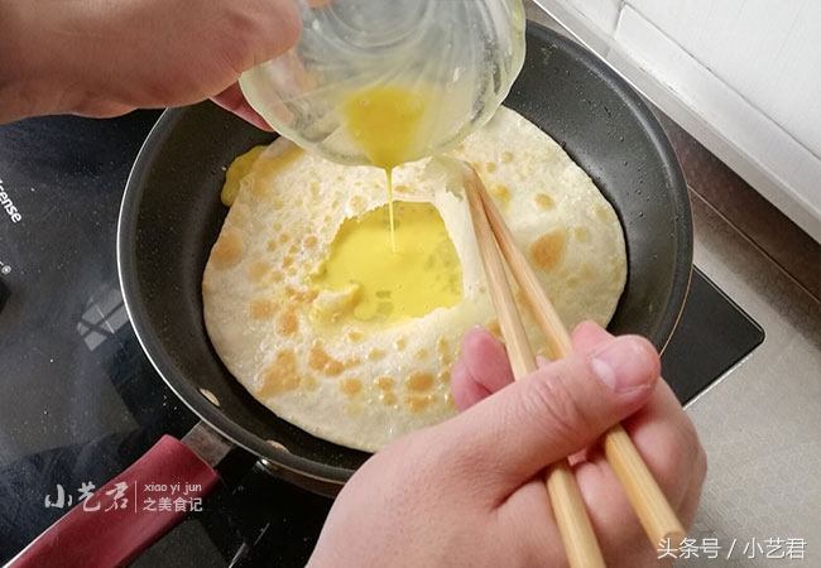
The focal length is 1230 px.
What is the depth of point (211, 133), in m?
0.656
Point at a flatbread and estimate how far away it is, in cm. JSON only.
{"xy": [411, 350], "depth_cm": 60.1}
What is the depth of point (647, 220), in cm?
62.4
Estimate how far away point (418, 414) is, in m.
0.587
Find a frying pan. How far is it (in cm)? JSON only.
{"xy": [198, 212], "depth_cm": 65.2}
